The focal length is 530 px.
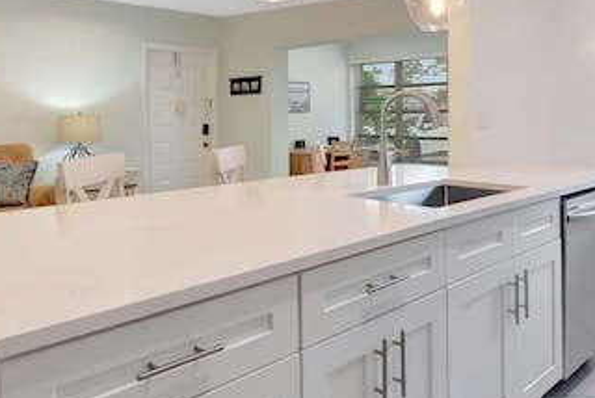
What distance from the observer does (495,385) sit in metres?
1.90

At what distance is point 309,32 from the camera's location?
5.70 m

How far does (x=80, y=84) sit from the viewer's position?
5.27 metres

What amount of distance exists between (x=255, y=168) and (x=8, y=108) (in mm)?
2726

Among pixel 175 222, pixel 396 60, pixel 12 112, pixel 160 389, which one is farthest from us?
pixel 396 60

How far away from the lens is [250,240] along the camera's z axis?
4.26 ft

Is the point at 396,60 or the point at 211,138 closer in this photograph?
the point at 211,138

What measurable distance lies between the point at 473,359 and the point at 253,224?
834 mm

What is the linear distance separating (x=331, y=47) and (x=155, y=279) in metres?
7.68

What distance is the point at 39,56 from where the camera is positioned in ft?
16.2

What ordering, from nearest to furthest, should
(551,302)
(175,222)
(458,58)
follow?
(175,222) < (551,302) < (458,58)

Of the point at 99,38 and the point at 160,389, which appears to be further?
the point at 99,38

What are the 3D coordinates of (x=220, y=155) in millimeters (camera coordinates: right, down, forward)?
(-384, -225, 2611)

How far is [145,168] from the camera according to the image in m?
5.96

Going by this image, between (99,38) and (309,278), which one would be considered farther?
(99,38)

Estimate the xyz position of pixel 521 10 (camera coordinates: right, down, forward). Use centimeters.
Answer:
(137, -116, 319)

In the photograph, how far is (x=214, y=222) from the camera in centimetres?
152

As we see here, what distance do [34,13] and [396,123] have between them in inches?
208

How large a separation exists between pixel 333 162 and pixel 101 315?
6559mm

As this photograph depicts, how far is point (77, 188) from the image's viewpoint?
196 centimetres

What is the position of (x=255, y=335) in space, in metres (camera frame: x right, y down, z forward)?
(-0.09, 0.27, 1.12)

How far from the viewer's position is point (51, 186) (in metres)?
4.58

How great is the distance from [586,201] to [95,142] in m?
4.35
